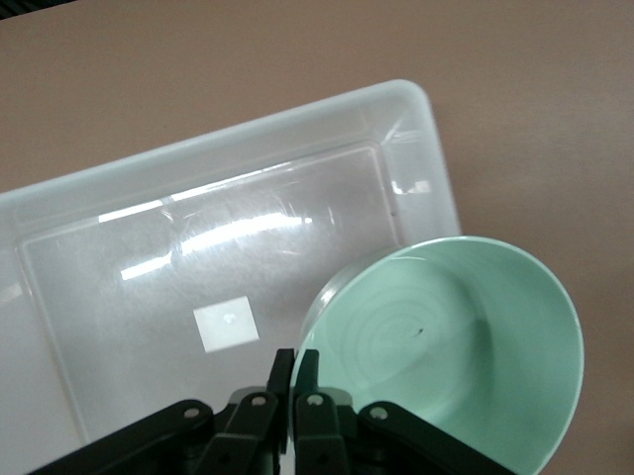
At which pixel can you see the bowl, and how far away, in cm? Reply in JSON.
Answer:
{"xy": [466, 336], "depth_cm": 18.7}

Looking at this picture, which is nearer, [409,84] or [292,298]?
[409,84]

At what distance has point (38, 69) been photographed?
29.2 centimetres

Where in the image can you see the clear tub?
[120,187]

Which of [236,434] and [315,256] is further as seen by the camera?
[315,256]

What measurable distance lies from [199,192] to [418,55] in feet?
0.643

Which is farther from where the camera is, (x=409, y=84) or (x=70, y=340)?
(x=70, y=340)

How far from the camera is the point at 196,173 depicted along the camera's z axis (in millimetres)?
255

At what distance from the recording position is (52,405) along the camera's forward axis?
305 mm

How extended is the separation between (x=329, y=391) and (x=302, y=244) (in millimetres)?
167

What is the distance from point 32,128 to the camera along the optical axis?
295mm

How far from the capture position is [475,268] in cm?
17.0

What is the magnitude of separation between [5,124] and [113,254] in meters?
0.130

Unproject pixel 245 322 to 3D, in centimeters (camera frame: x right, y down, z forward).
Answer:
(-5.9, 6.4, 30.3)

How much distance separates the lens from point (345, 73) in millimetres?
290

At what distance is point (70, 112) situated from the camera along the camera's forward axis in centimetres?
29.4

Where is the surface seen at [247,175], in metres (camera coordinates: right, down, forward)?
(-0.056, -0.051, 0.294)

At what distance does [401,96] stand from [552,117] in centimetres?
16.2

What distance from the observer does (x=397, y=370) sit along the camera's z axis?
0.191 meters
